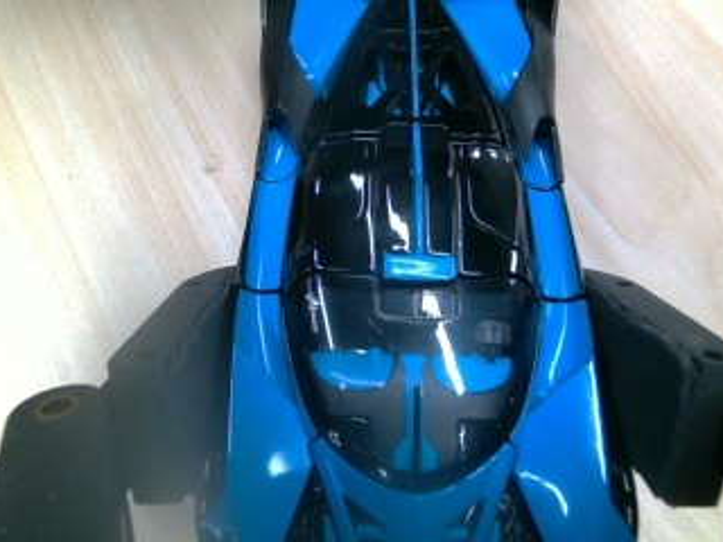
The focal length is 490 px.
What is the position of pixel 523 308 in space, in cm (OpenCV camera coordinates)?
(2.5, 0.6, 7.7)

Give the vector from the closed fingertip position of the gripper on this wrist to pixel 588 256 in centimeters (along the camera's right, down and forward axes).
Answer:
(4.9, -1.0, 1.1)

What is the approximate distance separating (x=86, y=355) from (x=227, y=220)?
4.9 cm

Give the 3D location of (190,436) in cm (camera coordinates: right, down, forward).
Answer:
(-2.4, 2.4, 7.0)

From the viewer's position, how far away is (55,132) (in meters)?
0.14

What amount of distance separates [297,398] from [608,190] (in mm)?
101

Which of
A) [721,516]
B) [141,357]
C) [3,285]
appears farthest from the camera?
[3,285]

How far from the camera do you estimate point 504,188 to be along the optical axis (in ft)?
0.27

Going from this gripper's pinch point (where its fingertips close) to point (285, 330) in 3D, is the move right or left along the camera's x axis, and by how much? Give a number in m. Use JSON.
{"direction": "left", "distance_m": 0.020}

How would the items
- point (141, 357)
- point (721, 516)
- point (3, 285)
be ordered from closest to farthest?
point (141, 357)
point (721, 516)
point (3, 285)

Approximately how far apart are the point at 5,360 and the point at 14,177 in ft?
0.17

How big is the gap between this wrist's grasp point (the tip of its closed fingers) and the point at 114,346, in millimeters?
73

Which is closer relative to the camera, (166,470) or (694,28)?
(166,470)

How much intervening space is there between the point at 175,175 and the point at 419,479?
0.349ft

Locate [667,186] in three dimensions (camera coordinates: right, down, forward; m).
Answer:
(0.080, -0.022, 0.128)

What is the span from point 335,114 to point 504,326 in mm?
47

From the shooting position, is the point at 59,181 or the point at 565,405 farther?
the point at 59,181

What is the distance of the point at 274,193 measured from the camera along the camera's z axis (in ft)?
0.28

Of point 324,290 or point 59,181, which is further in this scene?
point 59,181

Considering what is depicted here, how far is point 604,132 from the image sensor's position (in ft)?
0.44

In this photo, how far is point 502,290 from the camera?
7.7 centimetres

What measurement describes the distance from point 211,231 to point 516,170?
8.2 cm

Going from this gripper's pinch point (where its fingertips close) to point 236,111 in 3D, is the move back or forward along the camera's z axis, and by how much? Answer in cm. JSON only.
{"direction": "forward", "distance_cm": 2.9}

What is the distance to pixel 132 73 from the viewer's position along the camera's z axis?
0.15m

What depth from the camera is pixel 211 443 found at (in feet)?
0.24

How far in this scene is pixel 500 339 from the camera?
75mm

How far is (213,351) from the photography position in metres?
0.08
